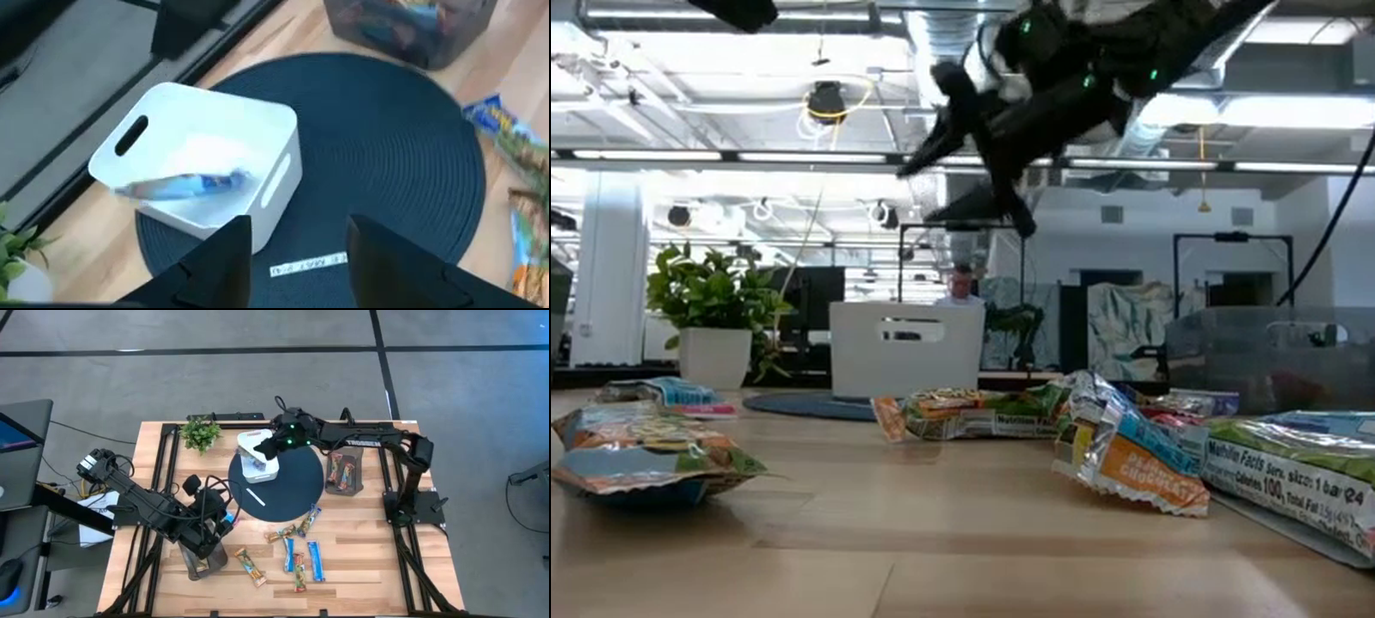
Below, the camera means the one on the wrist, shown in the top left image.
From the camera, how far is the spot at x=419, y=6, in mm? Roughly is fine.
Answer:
513 millimetres
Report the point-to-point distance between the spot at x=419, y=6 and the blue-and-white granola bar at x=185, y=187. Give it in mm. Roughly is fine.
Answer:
380 millimetres
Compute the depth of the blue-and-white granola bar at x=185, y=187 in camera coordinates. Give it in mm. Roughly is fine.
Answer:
389 millimetres
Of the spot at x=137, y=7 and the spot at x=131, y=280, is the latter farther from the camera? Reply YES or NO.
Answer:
NO
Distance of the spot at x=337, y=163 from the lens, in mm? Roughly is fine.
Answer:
425 millimetres
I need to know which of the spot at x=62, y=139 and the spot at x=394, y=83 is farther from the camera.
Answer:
the spot at x=62, y=139
